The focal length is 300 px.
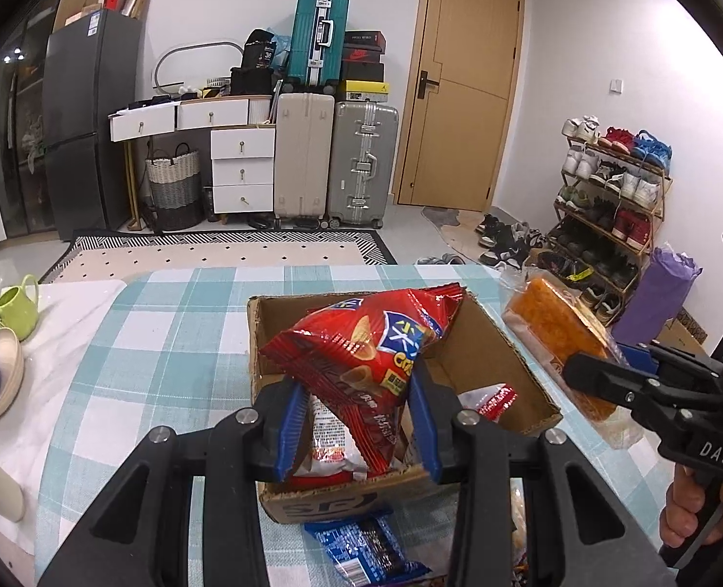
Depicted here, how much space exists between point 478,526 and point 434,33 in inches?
110.10

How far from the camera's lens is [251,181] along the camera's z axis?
1668 mm

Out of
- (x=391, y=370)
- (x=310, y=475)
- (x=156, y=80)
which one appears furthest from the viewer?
(x=156, y=80)

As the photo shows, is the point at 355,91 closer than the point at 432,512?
No

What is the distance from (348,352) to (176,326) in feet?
1.340

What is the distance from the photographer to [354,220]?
185.8 cm

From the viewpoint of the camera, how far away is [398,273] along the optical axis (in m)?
0.505

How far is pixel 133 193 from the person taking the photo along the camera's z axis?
158.4 centimetres

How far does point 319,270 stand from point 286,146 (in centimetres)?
136.3

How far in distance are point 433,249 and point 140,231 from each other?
6.692 feet

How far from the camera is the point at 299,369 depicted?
96mm

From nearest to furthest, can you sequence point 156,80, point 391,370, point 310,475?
point 391,370, point 310,475, point 156,80

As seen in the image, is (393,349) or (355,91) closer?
(393,349)

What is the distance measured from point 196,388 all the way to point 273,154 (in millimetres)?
1626

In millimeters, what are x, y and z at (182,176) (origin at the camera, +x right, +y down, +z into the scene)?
(-1166, -755, 1592)

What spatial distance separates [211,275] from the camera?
50.7 cm

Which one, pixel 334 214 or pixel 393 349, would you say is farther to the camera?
pixel 334 214

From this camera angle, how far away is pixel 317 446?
0.222 meters

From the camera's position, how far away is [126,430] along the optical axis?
23.7 cm

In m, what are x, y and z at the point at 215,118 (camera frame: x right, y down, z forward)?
(-0.878, -1.044, 1.417)

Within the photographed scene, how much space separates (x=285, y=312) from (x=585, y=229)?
2.169m

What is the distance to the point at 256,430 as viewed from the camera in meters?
0.070

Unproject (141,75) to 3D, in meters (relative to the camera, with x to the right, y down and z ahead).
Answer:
(-1.833, -1.794, 1.453)
